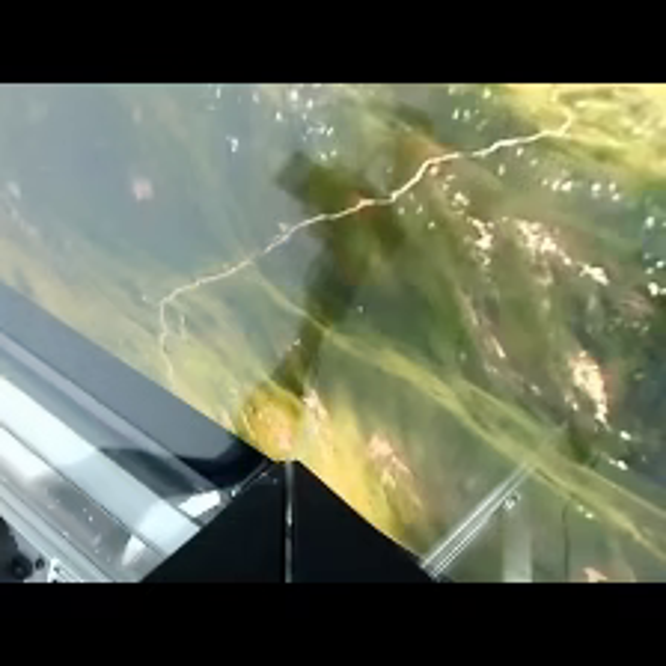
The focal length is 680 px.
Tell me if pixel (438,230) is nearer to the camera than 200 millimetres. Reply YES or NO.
NO
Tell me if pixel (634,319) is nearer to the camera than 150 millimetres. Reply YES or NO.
NO
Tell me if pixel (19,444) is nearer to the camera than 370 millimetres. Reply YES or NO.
NO
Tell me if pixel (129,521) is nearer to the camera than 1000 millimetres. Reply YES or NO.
YES
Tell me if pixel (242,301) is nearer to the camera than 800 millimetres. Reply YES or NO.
YES
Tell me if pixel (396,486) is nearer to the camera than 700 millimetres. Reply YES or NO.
YES
